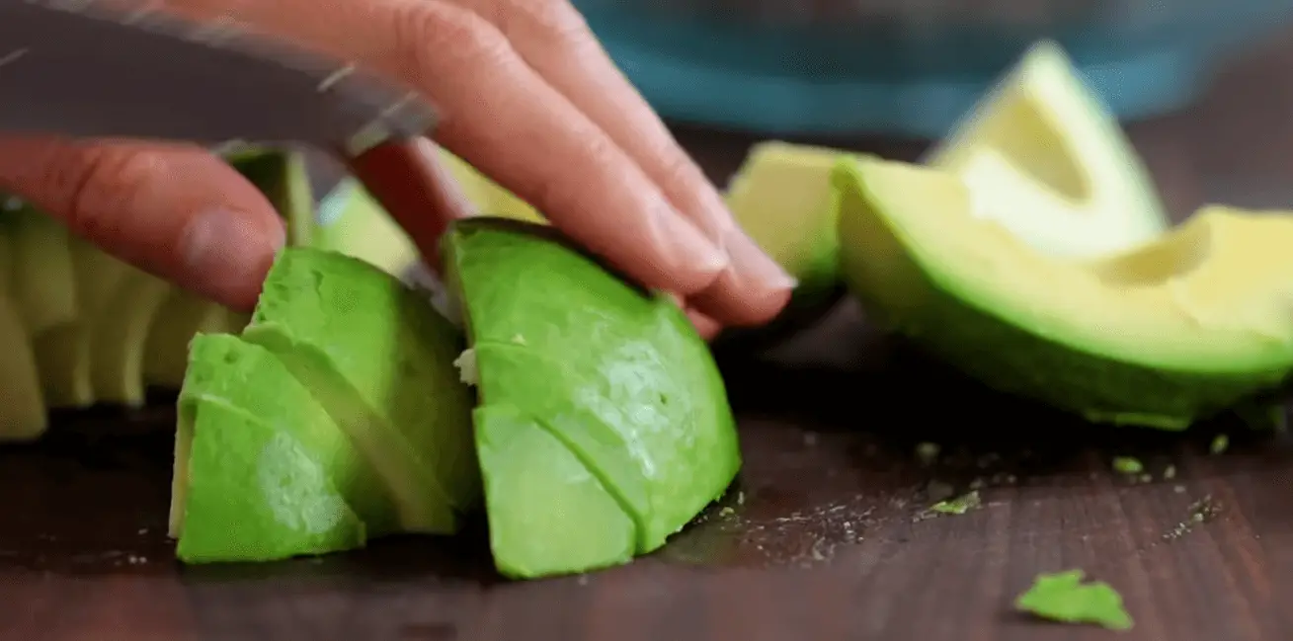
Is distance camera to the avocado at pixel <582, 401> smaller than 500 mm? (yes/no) yes
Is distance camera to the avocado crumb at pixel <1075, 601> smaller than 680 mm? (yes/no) yes
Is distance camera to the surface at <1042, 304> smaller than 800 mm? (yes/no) yes
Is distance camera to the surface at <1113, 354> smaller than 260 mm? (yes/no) no
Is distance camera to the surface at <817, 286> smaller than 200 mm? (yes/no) no
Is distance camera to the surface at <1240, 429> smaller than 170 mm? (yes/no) no
